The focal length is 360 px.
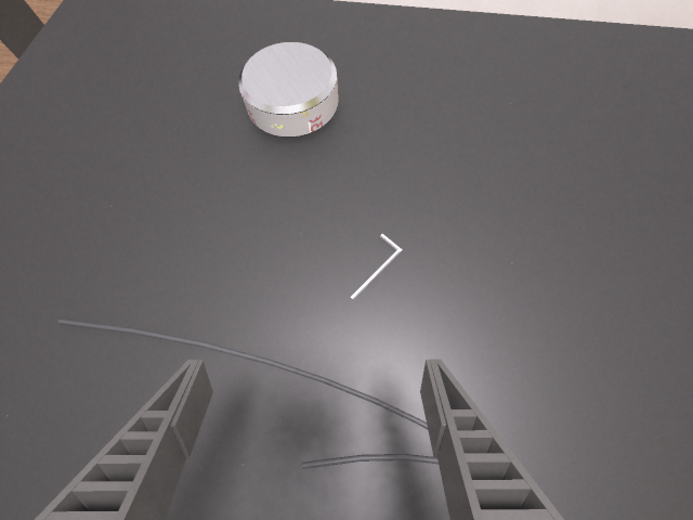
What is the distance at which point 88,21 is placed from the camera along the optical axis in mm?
394

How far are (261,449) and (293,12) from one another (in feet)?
1.389

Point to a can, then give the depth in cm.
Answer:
(289,89), 29.6 cm

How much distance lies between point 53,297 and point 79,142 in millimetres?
150

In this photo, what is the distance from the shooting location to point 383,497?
21.1 centimetres

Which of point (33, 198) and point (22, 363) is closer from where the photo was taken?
point (22, 363)

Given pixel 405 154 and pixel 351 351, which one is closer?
pixel 351 351

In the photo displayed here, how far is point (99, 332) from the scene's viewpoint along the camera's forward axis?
0.256 meters

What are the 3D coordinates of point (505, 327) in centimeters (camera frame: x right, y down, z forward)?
(11.1, 4.7, 24.8)

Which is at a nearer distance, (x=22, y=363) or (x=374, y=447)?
(x=374, y=447)

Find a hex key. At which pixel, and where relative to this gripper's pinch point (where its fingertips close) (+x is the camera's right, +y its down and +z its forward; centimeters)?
(380, 269), offset (3.6, -3.3, 14.3)

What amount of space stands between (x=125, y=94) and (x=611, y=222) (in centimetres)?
44.9

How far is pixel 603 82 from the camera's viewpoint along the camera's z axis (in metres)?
0.336

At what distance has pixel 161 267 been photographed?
27.4cm

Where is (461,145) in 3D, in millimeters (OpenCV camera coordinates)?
(101, -100, 312)

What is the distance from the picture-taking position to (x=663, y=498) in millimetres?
207

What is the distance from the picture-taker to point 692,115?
12.49 inches

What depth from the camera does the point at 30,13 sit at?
123.6 cm

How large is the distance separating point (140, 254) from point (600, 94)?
42.7cm
